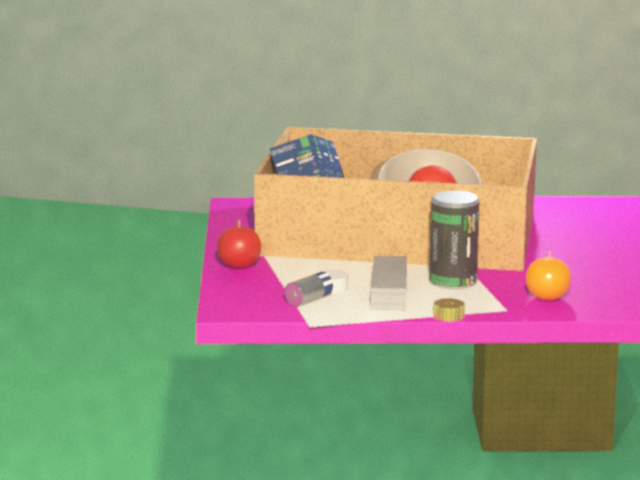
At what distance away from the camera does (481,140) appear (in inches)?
115.94

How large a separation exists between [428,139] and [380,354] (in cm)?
183.2

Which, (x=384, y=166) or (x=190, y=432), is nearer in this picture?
(x=384, y=166)

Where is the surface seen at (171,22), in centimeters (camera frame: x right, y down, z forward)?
(-42.8, -62.6, 564.6)

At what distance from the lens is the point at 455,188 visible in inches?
106.63

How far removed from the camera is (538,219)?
2951 mm

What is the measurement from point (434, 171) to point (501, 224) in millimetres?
124

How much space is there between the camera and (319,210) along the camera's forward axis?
9.023 feet

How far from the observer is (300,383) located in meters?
4.564

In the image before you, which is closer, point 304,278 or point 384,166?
point 304,278

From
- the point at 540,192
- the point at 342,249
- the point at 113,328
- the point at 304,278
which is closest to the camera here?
the point at 304,278

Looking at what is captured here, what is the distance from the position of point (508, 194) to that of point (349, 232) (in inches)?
9.08

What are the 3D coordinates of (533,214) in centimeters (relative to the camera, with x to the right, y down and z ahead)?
(32.2, -3.9, 296.2)

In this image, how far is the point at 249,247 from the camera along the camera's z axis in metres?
2.706

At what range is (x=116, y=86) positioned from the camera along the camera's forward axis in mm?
5751

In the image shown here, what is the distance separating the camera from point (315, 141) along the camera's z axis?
281.7cm

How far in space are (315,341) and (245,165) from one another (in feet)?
10.530

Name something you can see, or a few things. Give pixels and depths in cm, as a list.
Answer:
- block (389, 283): 258.6 cm
- gear (448, 309): 253.4 cm
